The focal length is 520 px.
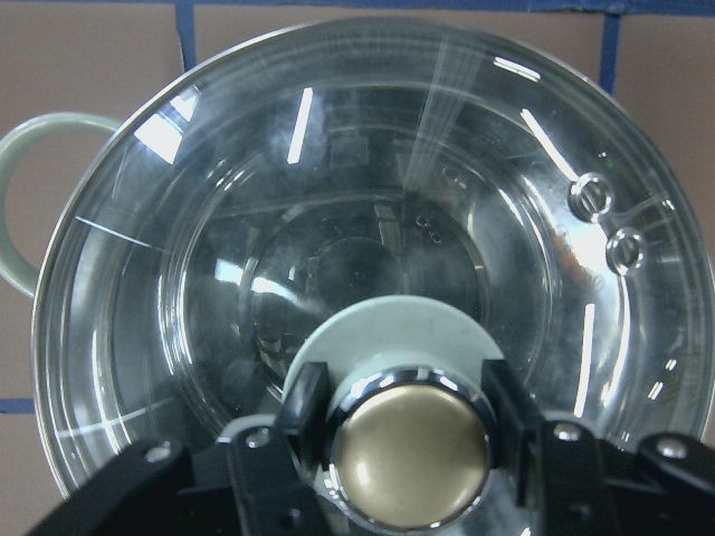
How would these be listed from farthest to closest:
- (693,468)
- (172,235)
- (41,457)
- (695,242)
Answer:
(41,457)
(172,235)
(695,242)
(693,468)

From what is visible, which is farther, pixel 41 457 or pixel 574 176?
pixel 41 457

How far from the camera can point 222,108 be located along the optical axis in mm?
178

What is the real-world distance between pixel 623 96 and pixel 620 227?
15.9 cm

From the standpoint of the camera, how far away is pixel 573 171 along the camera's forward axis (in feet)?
0.611

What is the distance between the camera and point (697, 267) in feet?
0.581

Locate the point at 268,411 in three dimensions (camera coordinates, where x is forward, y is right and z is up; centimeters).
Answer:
(25.0, -4.7, -7.0)

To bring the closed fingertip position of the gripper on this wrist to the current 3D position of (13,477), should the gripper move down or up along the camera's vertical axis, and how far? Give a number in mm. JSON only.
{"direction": "down", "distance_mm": 93}

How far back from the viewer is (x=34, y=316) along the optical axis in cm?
17.1

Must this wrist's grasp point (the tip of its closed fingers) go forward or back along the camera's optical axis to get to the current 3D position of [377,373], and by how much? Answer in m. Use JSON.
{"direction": "back", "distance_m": 0.027}

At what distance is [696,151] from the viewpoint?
0.315 meters

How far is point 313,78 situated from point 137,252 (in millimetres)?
89

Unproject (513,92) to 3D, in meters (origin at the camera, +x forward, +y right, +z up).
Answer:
(0.175, 0.049, 0.058)

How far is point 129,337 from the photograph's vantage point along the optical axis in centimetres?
19.6

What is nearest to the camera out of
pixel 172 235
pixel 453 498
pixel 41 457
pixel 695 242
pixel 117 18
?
pixel 453 498

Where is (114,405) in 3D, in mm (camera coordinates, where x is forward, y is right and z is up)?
(191, -92, -51)

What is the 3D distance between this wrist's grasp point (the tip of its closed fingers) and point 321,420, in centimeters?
3.2

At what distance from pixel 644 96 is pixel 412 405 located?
10.71 inches

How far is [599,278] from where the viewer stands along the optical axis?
0.200 m

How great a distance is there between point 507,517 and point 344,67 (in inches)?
7.10

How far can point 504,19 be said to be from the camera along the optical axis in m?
0.295

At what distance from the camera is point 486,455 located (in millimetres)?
127

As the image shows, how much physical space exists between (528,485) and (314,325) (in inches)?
5.82

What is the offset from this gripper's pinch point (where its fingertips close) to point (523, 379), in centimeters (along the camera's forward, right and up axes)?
(8.0, 6.0, -1.3)

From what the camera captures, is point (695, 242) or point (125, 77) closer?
point (695, 242)

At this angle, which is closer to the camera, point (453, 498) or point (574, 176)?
point (453, 498)

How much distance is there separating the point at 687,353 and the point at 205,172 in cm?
18.6
